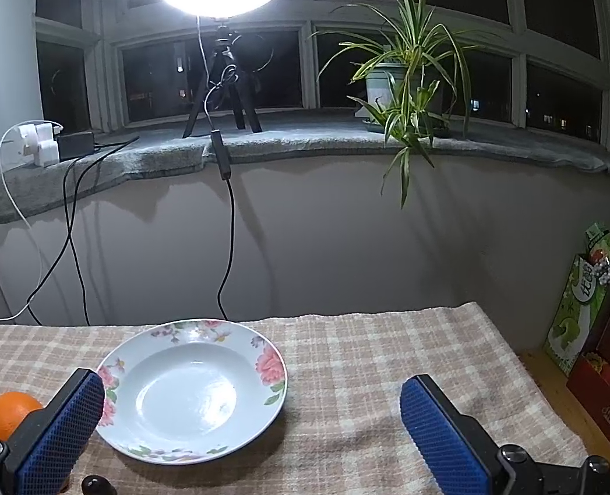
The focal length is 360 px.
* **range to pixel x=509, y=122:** 130.2 centimetres
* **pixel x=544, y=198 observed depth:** 56.4 centimetres
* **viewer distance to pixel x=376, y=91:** 55.0 centimetres
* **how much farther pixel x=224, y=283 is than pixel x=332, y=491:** 29.2 centimetres
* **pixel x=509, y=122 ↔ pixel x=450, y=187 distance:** 110.3 centimetres
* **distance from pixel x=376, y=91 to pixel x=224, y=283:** 39.4 centimetres
